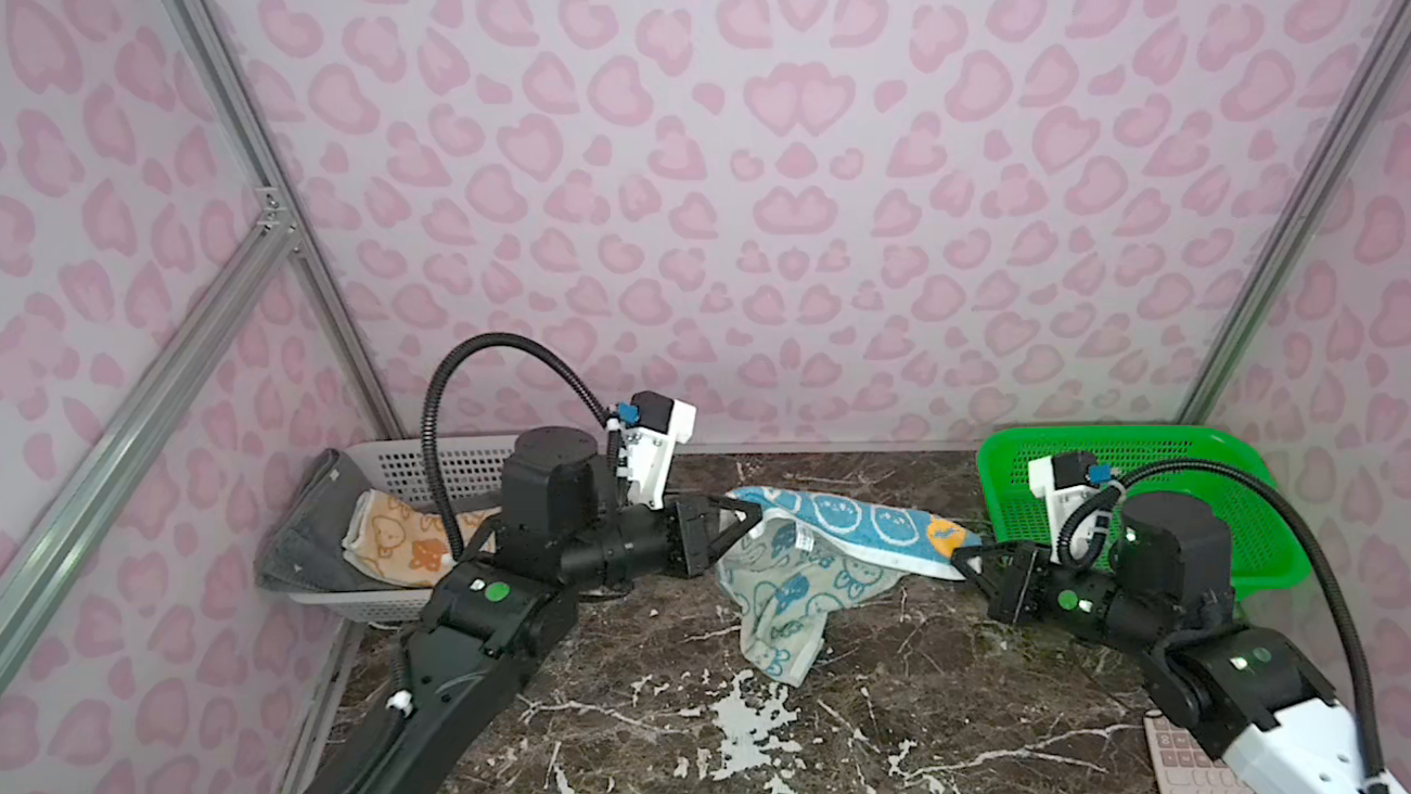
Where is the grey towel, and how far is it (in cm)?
(305, 548), 94.8 cm
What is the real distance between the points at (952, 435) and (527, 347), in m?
0.813
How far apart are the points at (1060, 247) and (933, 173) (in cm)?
20.2
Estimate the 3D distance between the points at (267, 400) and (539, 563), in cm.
59.1
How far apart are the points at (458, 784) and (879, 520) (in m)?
0.561
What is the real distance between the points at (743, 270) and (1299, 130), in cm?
65.0
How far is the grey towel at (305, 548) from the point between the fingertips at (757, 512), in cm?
58.2
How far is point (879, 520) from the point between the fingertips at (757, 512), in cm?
11.3
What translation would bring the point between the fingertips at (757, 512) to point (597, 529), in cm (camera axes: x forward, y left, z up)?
-9.6, 12.1, -1.4
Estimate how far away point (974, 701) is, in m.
0.966
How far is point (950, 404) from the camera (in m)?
1.209
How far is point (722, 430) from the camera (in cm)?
125.9
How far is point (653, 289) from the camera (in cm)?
106.3
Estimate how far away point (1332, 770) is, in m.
0.470
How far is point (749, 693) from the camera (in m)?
0.971
